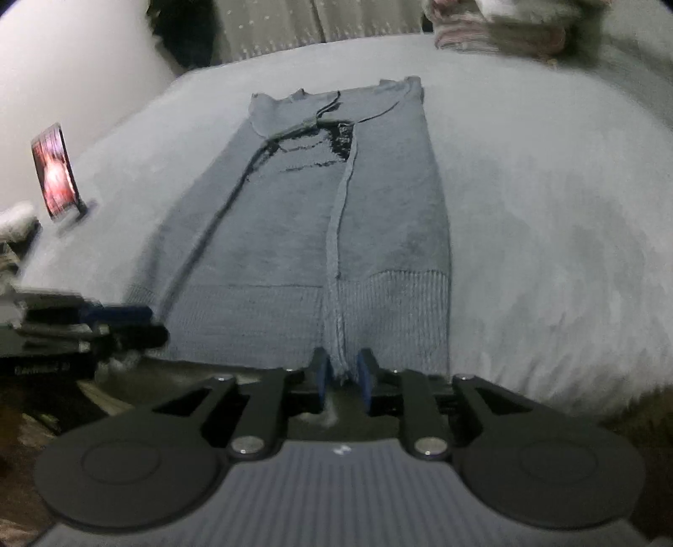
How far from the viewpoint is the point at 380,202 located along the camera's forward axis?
0.789 feet

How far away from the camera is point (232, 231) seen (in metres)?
0.26

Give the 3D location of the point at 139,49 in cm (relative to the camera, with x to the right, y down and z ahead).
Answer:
(-159.3, -183.1, 157.5)

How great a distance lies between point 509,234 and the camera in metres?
0.20

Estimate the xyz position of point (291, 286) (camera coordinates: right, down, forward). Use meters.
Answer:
(-0.032, 0.005, 0.204)

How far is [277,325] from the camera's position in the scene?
185 millimetres

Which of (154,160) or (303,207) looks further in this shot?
(154,160)

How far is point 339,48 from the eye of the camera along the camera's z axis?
1017mm

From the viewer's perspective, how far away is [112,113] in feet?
5.08

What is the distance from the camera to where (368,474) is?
4.9cm

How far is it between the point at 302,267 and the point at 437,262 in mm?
90

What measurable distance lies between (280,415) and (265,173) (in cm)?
30.0

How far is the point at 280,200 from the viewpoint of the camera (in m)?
0.28

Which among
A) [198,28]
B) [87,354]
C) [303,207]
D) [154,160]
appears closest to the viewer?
[87,354]

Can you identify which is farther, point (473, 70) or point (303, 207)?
point (473, 70)

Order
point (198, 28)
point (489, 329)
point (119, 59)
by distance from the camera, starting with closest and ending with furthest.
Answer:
point (489, 329) < point (119, 59) < point (198, 28)

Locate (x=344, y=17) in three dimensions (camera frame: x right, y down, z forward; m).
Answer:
(0.041, -2.044, 1.809)

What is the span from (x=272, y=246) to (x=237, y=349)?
0.09 m

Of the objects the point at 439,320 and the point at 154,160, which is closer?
the point at 439,320

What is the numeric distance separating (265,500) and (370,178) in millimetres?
262

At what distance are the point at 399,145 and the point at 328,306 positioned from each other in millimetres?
201

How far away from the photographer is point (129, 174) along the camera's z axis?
476mm

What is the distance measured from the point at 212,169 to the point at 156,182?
12.9 cm
